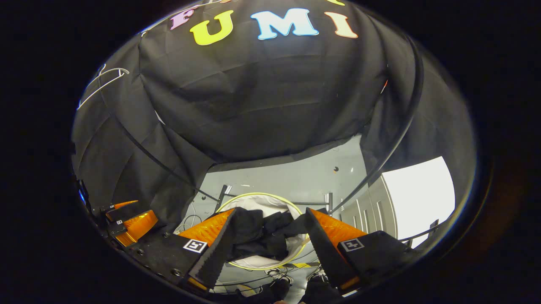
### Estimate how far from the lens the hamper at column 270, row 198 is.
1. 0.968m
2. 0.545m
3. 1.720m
2

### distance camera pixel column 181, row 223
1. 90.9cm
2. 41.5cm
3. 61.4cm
1

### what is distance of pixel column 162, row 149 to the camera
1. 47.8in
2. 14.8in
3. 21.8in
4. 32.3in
4

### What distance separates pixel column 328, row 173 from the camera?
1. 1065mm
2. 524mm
1

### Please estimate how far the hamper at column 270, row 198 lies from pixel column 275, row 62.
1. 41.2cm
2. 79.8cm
2

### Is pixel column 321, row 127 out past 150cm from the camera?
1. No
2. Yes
1

